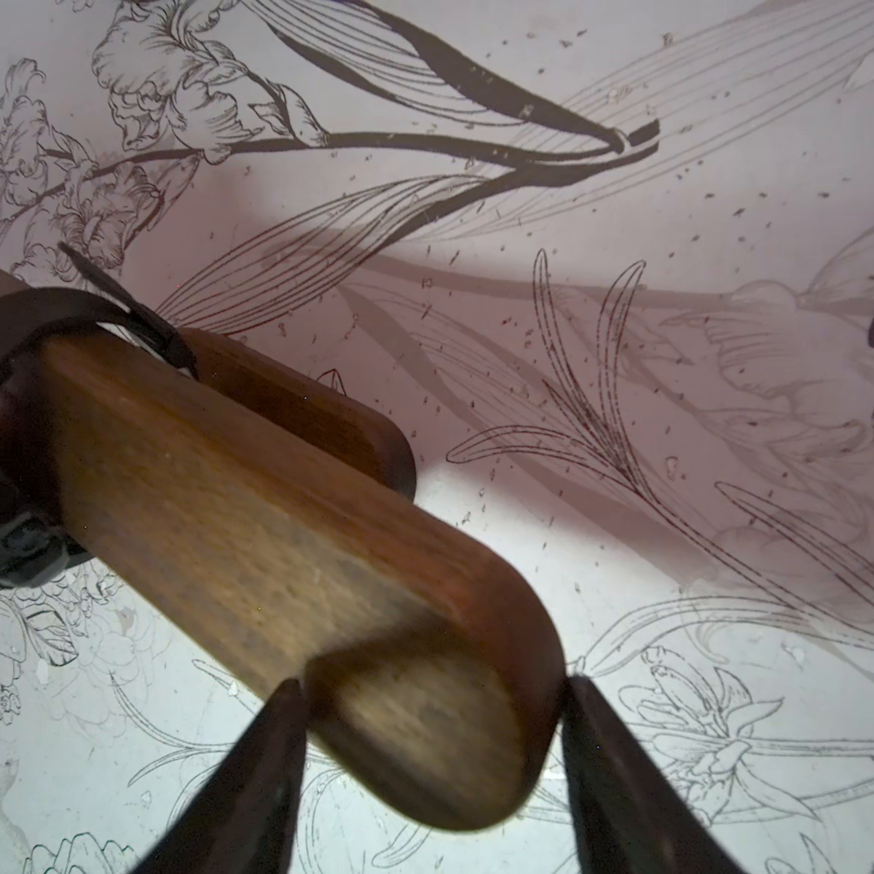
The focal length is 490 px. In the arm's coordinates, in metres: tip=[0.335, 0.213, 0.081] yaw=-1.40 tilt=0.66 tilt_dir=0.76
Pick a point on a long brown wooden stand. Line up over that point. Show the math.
Long brown wooden stand: pixel (237, 491)
Going straight down, the gripper lands at: (435, 709)
Error right in the image ≈ -0.034 m
Error up in the image ≈ 0.039 m
Image right, in the arm's axes = (cos(yaw), sin(yaw)) = (cos(-1.40), sin(-1.40)) = (0.170, -0.985)
Image up, in the arm's axes = (-sin(yaw), cos(yaw)) = (0.985, 0.170)
Move = error right × image right + error up × image up = -0.034 × (0.170, -0.985) + 0.039 × (0.985, 0.170) = (0.033, 0.040) m
New position = tip + move = (0.335, 0.213) + (0.033, 0.040) = (0.368, 0.253) m
Length of the move = √(0.033² + 0.040²) = 0.052 m
Lined up to begin with (within 0.02 m)? 0.052 ≥ 0.02, so no
